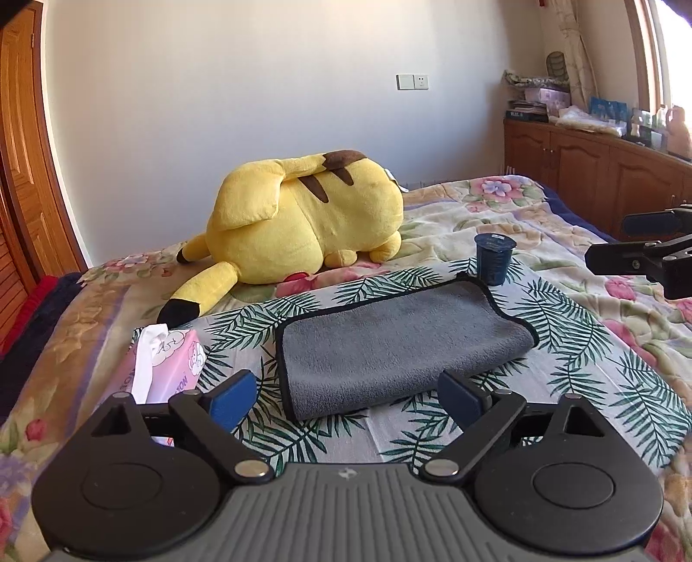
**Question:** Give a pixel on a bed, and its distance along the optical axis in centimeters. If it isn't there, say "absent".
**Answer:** (562, 225), 70.5 cm

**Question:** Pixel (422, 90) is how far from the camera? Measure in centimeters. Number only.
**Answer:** 135.4

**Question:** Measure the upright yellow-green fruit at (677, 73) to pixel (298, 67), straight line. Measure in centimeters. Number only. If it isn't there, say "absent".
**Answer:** absent

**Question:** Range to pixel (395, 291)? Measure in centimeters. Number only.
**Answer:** 48.4

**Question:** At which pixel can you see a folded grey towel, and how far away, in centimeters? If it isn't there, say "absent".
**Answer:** (402, 351), 35.3 cm

